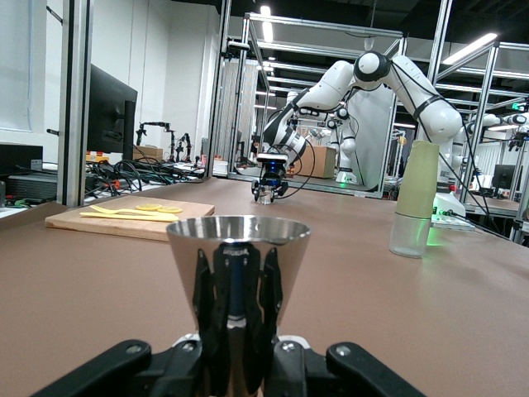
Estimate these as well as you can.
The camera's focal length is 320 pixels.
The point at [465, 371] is 0.0 cm above the table.
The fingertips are 8.2 cm off the table.
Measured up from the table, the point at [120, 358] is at 10.0 cm.
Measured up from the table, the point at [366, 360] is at 10.9 cm.
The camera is 16.8 cm above the table.
